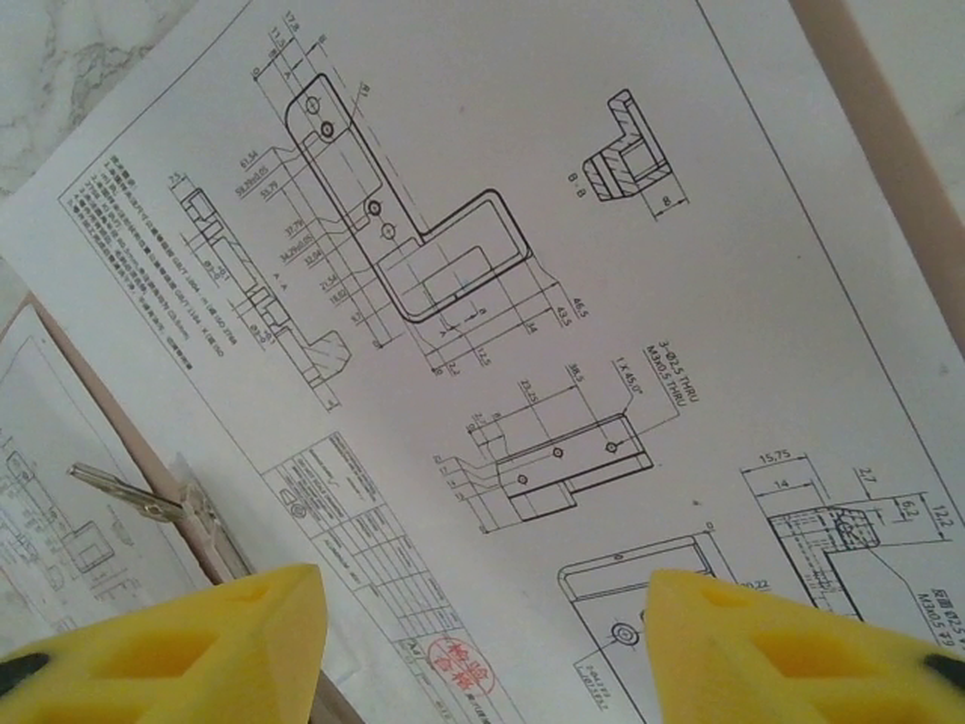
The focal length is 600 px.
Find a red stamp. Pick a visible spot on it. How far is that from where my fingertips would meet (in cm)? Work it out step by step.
Where the fingertips would meet: at (486, 596), depth ≈ 9.3 cm
Red stamp: at (457, 662), depth ≈ 19.9 cm
Ahead = object depth - fingertip depth = 19.9 - 9.3 = 10.6 cm
Right of the fingertips ≈ -0.9 cm
Down from the fingertips ≈ 6.4 cm
Total distance = √(ahead² + right² + down²) = √(10.6² + (-0.9)² + 6.4²) = 12.4 cm
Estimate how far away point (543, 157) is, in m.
0.129
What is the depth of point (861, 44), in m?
0.099
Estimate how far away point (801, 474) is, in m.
0.127
